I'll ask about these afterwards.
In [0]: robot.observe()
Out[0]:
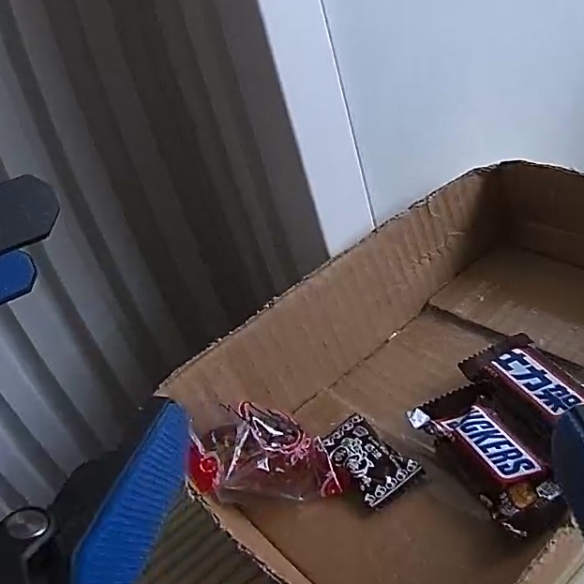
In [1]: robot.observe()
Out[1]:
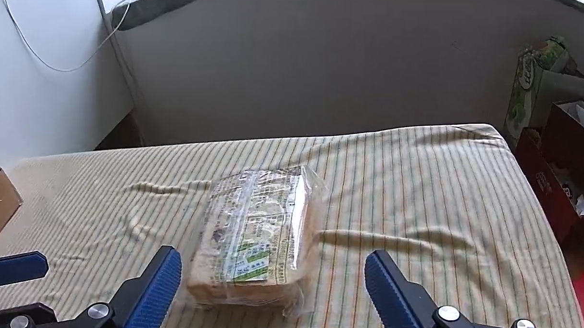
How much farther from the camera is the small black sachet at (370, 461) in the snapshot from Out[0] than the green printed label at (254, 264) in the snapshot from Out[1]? 0.064 meters
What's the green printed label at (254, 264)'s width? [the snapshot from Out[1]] 0.022 meters
